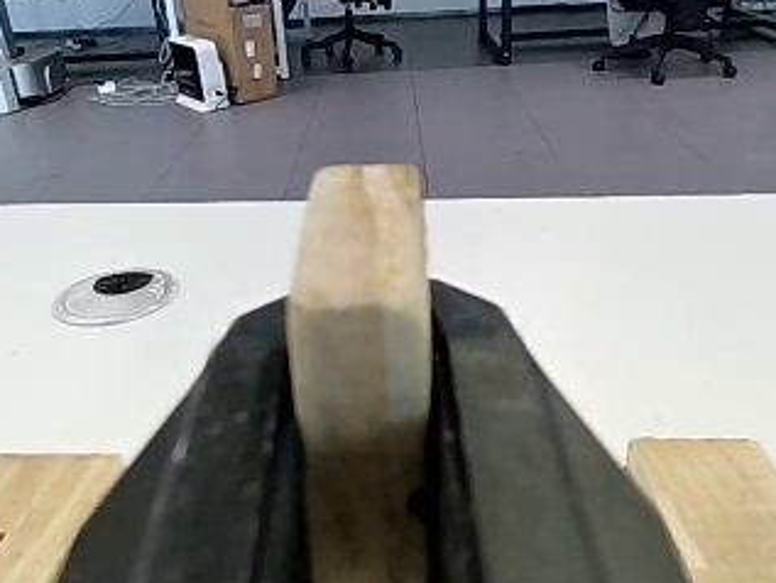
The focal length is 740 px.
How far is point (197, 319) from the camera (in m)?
0.34
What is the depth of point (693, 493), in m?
0.18
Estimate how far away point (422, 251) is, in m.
0.07
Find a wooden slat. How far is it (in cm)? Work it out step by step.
Position in the image: (363, 309)
Edges: (304, 459), (421, 457)
Span in the image = sqrt((421 - 304)^2 + (459 - 457)^2) = 117 px
Physical span: about 1.1 cm
Distance from the camera = focal length * physical span / span in the image = 740 * 1.1 / 117 = 7.0 cm
